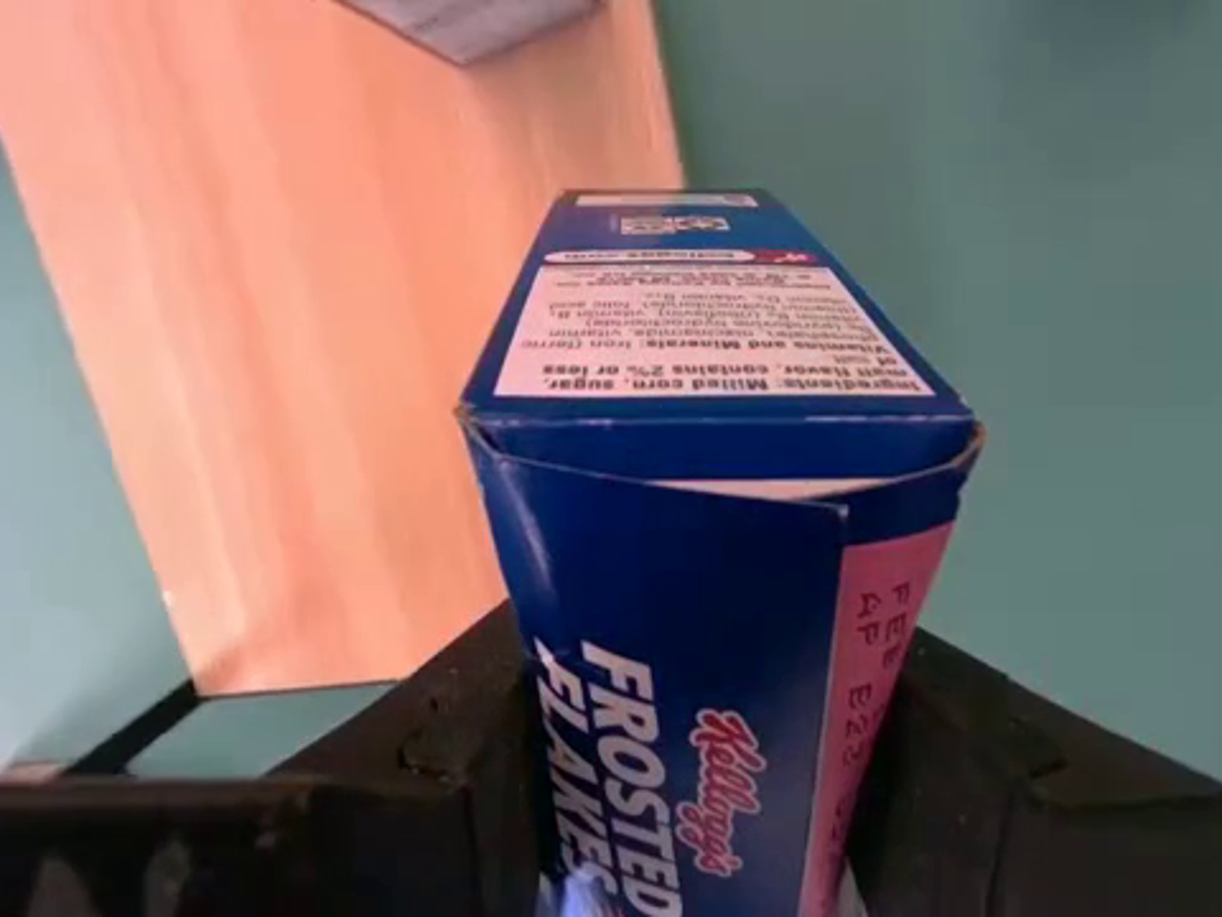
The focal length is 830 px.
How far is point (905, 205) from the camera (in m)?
0.245
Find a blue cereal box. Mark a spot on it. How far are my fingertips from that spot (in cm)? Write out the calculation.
Where the fingertips would meet: at (685, 611), depth ≈ 11.0 cm
Blue cereal box: at (721, 436), depth ≈ 6.1 cm
Forward = object depth - fingertip depth = 6.1 - 11.0 = -4.9 cm
Right of the fingertips ≈ -0.2 cm
Down from the fingertips ≈ -2.1 cm
Straight-line distance = sqrt(forward^2 + right^2 + down^2) = sqrt((-4.9)^2 + (-0.2)^2 + (-2.1)^2) = 5.3 cm
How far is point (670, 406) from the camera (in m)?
0.063
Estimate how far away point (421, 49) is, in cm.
20.9
